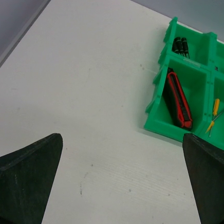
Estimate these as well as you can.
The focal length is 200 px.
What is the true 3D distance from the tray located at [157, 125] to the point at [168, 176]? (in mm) 114mm
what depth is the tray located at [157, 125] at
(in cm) 42.5cm
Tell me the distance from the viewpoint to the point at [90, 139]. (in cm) 43.0cm
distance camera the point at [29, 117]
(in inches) 16.8in
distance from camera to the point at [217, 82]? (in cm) 47.8cm
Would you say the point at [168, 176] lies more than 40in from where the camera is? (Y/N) N
